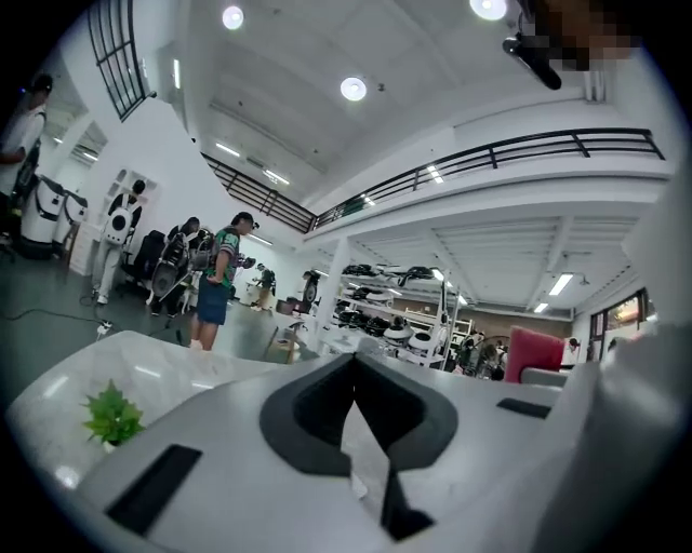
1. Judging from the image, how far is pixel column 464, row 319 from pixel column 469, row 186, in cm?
535.2 cm
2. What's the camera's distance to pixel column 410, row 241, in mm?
3195 mm
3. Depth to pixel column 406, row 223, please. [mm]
2148 mm
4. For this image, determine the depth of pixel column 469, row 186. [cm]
144.6 cm
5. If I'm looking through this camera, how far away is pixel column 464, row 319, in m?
5.152 m
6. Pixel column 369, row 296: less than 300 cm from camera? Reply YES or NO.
YES
